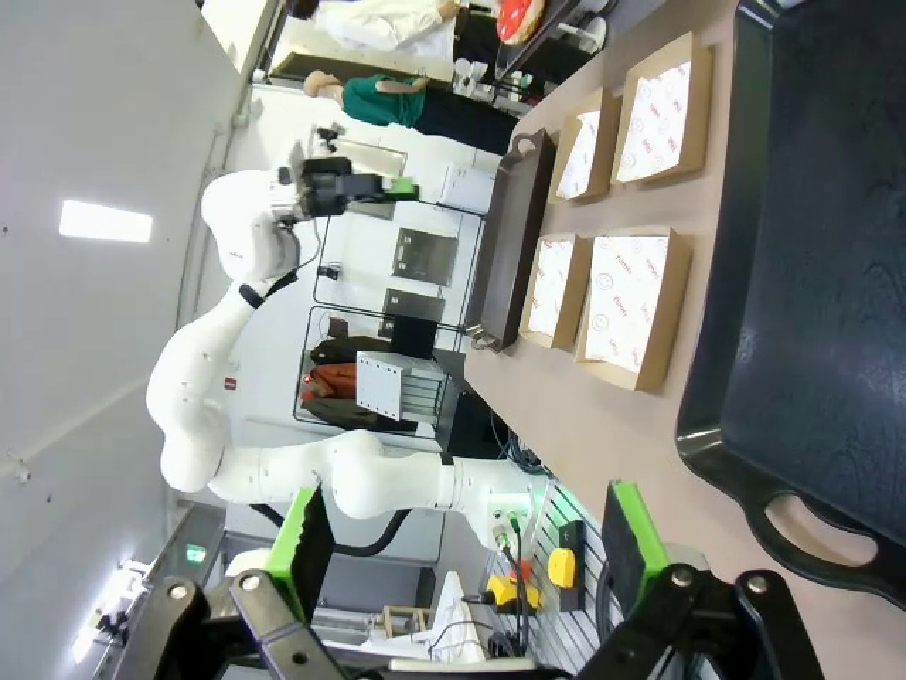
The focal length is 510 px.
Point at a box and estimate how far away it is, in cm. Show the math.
Pixel: (627, 332)
Endpoints: (619, 386), (646, 226)
Size in pixels = √((646 − 619)² + (386 − 226)²) = 162 px
True size ≈ 15.2 cm
Distance from the camera = focal length × true size / size in pixels = 510 × 15.2 / 162 = 47.9 cm
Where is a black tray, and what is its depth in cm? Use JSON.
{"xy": [794, 407], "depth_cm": 26.9}
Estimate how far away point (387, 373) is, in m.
2.071
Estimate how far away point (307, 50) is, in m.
4.289
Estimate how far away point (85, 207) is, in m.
2.121
